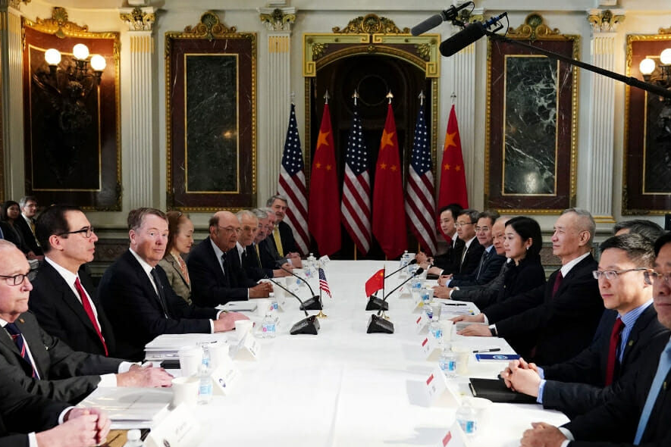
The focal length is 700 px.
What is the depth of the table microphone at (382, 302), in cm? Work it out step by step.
Opposite edges: (366, 304), (423, 271)
Physical span parallel to the image plane: about 39.0 cm
Span in pixels = sqrt((423 - 366)^2 + (304 - 271)^2) = 66 px
Depth = focal length * physical span / span in pixels = 700 * 39.0 / 66 = 413.6 cm
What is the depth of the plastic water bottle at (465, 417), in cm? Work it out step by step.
Opposite edges: (467, 398), (467, 435)
Physical span parallel to the image plane: about 10.4 cm
Span in pixels = 435 - 398 = 37 px
Depth = focal length * physical span / span in pixels = 700 * 10.4 / 37 = 196.8 cm
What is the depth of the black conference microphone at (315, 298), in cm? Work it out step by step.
Opposite edges: (294, 273), (305, 311)
Physical span parallel to the image plane: about 23.5 cm
Span in pixels = sqrt((305 - 294)^2 + (311 - 273)^2) = 40 px
Depth = focal length * physical span / span in pixels = 700 * 23.5 / 40 = 411.2 cm
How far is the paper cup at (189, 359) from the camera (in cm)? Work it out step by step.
Opposite edges: (190, 346), (190, 376)
Physical span parallel to the image plane: about 10.7 cm
Span in pixels = 376 - 346 = 30 px
Depth = focal length * physical span / span in pixels = 700 * 10.7 / 30 = 249.7 cm
